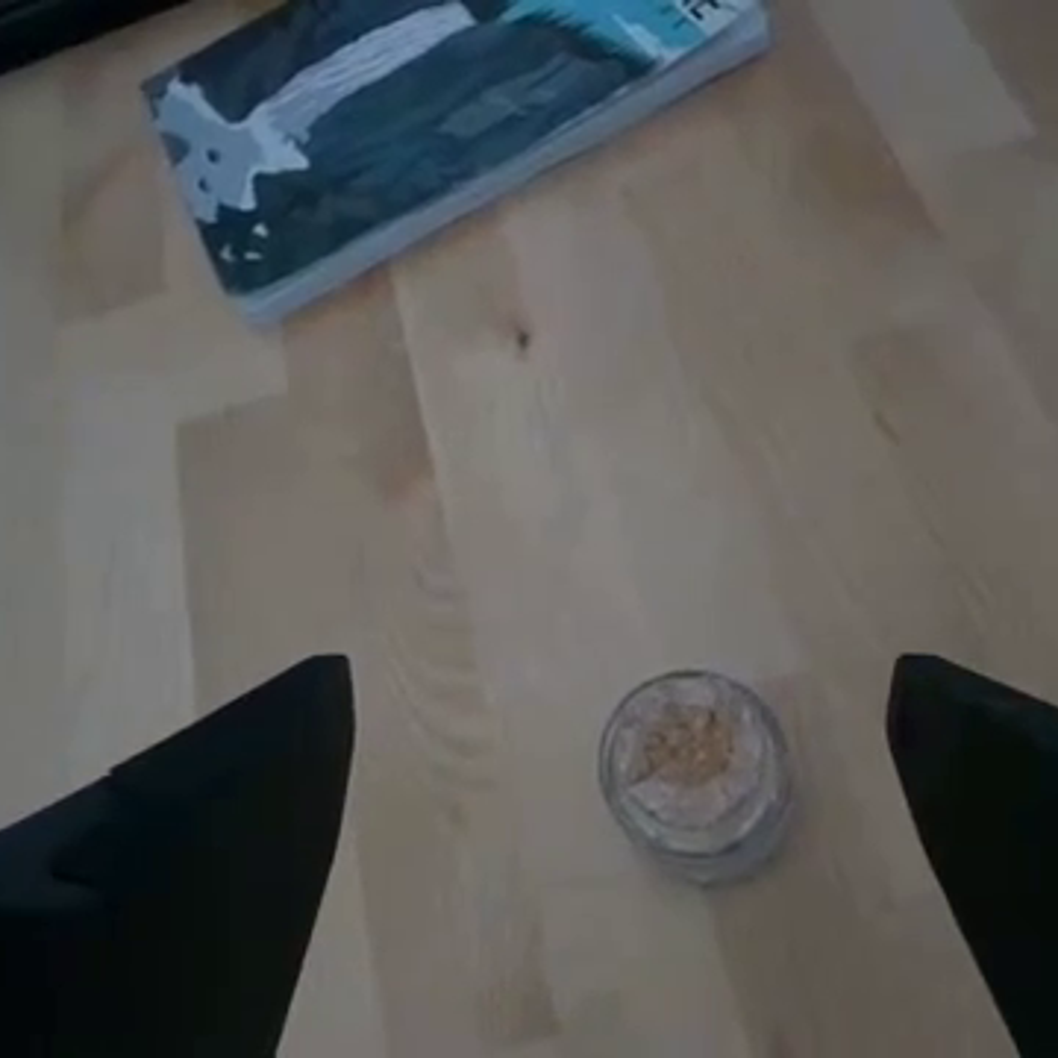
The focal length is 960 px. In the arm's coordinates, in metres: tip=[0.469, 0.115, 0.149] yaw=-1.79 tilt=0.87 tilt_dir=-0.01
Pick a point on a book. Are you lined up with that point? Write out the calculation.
Book: pixel (362, 116)
Spot straight below the gripper: (713, 873)
Gap right in the image ≈ -0.105 m
Gap up in the image ≈ 0.271 m
Image right, in the arm's axes = (cos(yaw), sin(yaw)) = (cos(-1.79), sin(-1.79)) = (-0.217, -0.976)
Image up, in the arm's axes = (-sin(yaw), cos(yaw)) = (0.976, -0.217)
Move = gap right × image right + gap up × image up = -0.105 × (-0.217, -0.976) + 0.271 × (0.976, -0.217) = (0.287, 0.044) m
New position = tip + move = (0.469, 0.115) + (0.287, 0.044) = (0.756, 0.159) m
Length of the move = √(0.287² + 0.044²) = 0.290 m
Lined up (within 0.02 m)? 0.290 ≥ 0.02, so no
